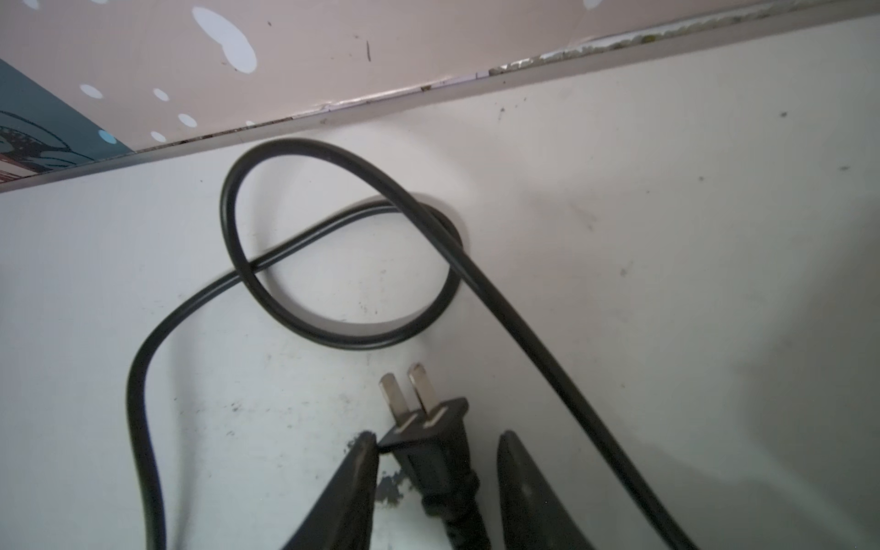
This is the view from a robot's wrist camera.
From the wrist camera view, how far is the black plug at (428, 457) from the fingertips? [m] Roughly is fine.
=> 0.01
